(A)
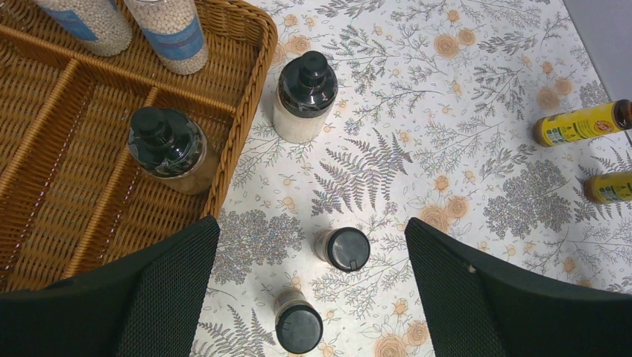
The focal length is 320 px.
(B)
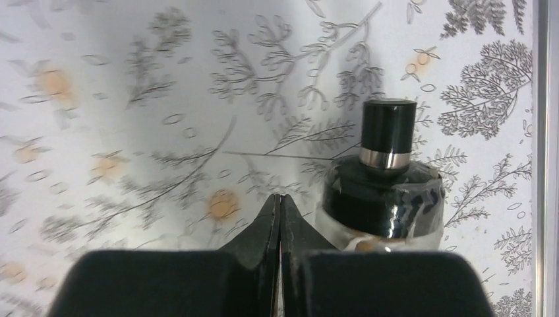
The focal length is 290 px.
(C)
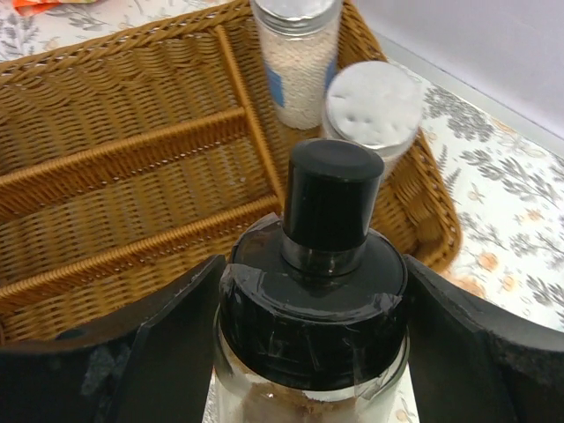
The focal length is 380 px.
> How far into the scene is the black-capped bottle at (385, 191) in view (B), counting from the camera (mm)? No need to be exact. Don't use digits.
One hundred twenty-seven millimetres.
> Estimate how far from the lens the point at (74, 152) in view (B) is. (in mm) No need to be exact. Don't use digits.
One hundred fifty-two millimetres.
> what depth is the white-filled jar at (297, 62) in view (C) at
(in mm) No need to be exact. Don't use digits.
Two hundred sixty-eight millimetres.
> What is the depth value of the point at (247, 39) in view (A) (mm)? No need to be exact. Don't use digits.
Four hundred millimetres.
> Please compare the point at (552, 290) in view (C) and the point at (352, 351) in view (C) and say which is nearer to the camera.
The point at (352, 351) in view (C).
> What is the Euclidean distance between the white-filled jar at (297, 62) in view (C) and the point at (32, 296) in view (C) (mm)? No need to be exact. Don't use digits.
Two hundred seventy-three millimetres.
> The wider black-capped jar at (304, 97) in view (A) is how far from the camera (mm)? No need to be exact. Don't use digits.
Three hundred three millimetres.
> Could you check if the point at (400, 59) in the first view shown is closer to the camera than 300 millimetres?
No.
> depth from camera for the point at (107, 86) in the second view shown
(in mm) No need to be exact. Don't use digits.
One hundred forty-five millimetres.
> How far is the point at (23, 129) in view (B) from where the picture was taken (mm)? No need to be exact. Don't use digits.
One hundred forty-five millimetres.
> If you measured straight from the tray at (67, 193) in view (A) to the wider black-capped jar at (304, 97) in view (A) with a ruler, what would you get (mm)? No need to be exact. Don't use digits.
Two hundred eighty-four millimetres.
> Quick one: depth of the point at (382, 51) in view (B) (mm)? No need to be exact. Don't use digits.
One hundred sixty millimetres.
